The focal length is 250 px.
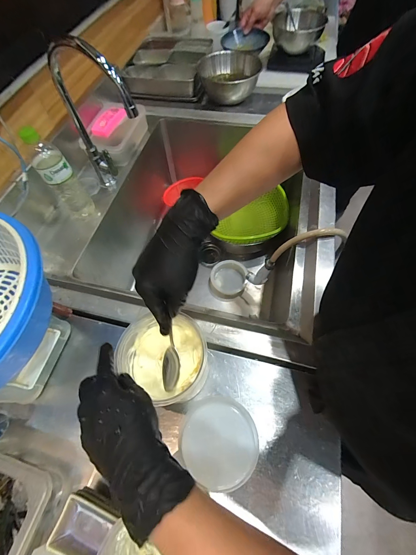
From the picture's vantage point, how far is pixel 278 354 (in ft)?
1.49

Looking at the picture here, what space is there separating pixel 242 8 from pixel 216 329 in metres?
1.43

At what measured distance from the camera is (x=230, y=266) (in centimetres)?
89.8

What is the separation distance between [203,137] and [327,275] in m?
0.67

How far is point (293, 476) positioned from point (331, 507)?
59 millimetres

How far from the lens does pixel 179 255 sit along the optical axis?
10.67 inches

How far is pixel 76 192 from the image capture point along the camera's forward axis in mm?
624

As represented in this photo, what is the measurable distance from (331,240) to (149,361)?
1.542 ft

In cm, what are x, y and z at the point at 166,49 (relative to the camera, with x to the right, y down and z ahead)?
(-16.5, -90.2, 97.4)

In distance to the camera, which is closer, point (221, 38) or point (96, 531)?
point (96, 531)

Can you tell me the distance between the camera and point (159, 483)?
197 mm

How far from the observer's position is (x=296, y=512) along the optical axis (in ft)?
1.17

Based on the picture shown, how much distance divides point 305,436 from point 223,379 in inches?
6.22

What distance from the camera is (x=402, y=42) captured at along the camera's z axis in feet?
0.66

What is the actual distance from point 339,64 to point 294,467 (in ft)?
1.75

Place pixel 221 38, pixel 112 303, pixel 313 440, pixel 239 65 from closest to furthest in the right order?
pixel 313 440 → pixel 112 303 → pixel 239 65 → pixel 221 38

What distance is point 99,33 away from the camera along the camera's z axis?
2.728ft

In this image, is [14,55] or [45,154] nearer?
[45,154]

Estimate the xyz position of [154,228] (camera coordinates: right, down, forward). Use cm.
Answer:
(-21.5, -19.6, 98.1)

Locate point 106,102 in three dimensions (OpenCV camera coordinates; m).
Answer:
(-0.342, -0.593, 0.834)

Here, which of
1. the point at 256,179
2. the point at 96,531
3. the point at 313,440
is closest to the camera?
the point at 256,179

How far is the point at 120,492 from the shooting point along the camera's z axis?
203 millimetres

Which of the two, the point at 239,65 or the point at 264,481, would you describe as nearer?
the point at 264,481
